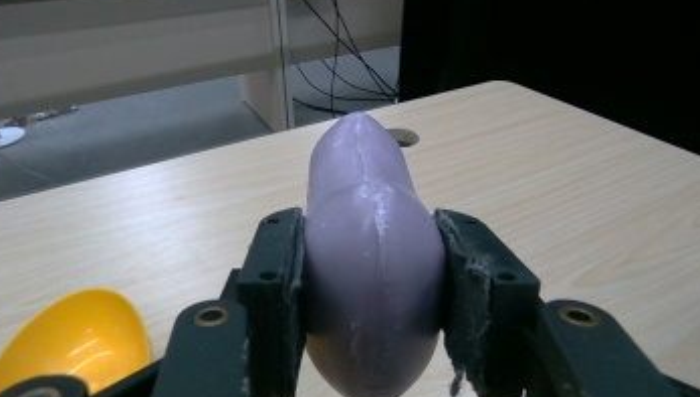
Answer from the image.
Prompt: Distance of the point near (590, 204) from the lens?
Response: Approximately 424 mm

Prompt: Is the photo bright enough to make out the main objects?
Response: Yes, the lighting is bright enough to see the main objects clearly.

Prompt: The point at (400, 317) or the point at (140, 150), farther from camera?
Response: The point at (140, 150)

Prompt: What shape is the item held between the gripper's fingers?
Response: It is rounded and bulbous at the near end, narrowing toward the far end.

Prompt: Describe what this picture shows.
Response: A black two-fingered gripper holds a smooth purple object above a light wood-look table, with a shiny yellow bowl-like object at the left and cables in the background.

